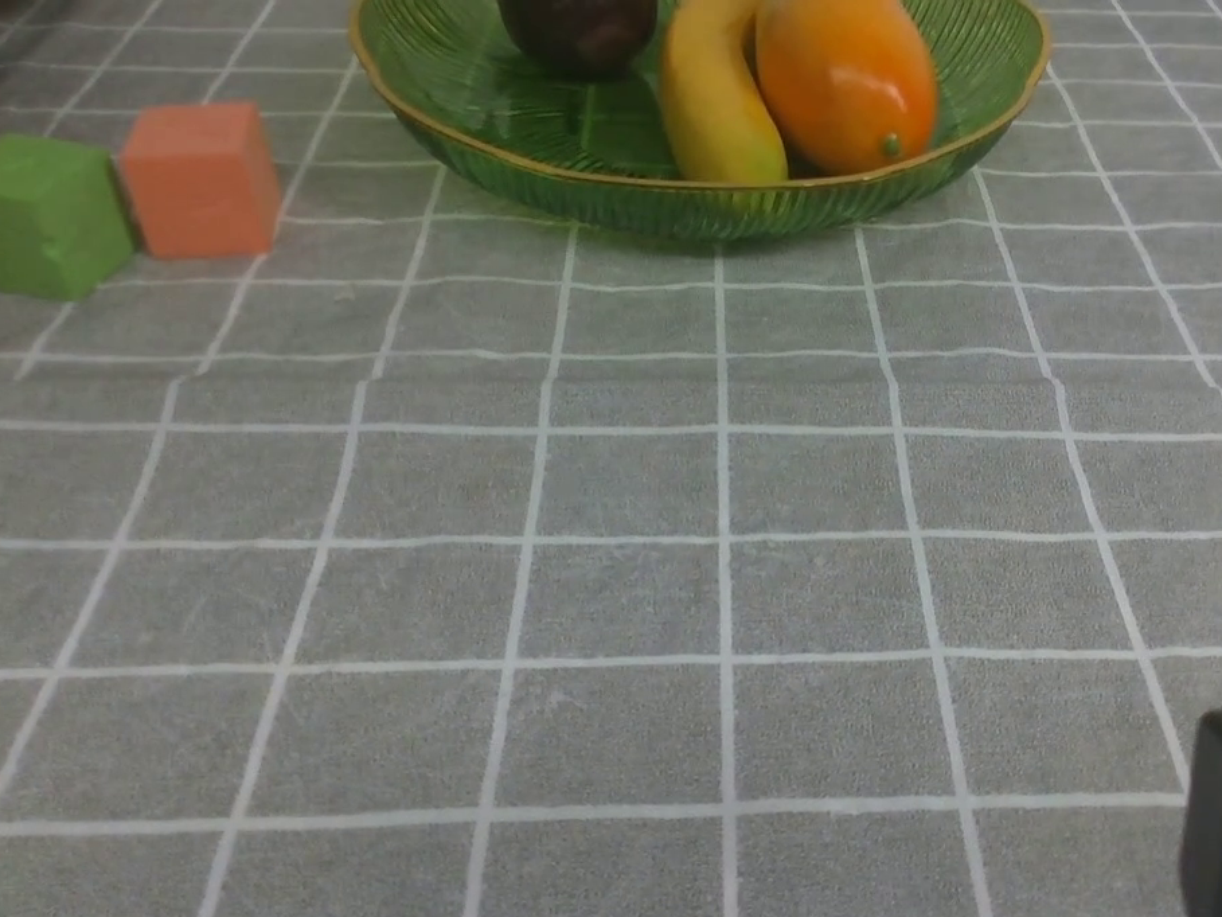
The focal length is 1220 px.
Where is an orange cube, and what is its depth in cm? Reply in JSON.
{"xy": [196, 152], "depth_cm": 36.8}
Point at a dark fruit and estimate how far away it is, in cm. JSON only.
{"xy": [573, 51], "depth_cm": 47.5}
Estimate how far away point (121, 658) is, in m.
0.269
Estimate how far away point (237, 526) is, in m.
0.300
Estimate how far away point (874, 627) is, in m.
0.282
